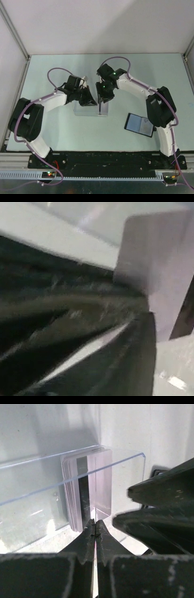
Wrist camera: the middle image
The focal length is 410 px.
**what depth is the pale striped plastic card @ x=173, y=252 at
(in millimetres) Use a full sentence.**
The pale striped plastic card @ x=173, y=252 has a depth from the camera of 159 mm.

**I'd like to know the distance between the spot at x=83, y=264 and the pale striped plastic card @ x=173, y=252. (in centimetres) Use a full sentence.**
The 3D distance between the spot at x=83, y=264 and the pale striped plastic card @ x=173, y=252 comes to 3.6 cm.

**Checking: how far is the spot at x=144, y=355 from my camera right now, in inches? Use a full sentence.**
The spot at x=144, y=355 has a depth from the camera of 4.6 in.

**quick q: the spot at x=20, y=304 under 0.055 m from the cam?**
Nope.

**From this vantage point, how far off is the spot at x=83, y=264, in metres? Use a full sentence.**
The spot at x=83, y=264 lies at roughly 0.154 m from the camera.

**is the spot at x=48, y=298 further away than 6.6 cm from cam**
Yep.

